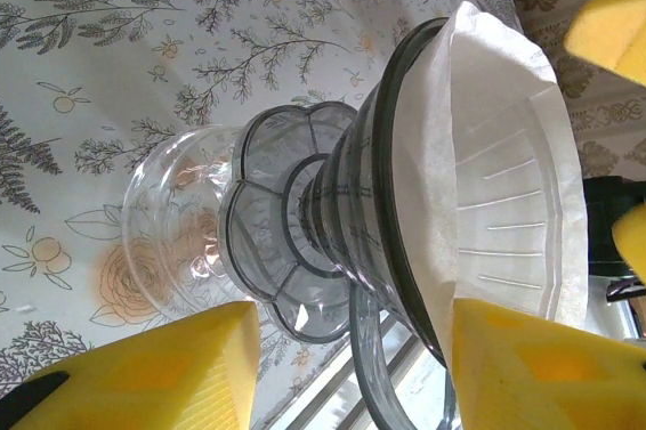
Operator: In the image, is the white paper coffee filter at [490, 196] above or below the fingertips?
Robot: above
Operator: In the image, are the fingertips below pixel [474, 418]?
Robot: no
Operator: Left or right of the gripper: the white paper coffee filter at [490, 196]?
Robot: right
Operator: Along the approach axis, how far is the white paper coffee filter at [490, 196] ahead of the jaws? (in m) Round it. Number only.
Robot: 0.07
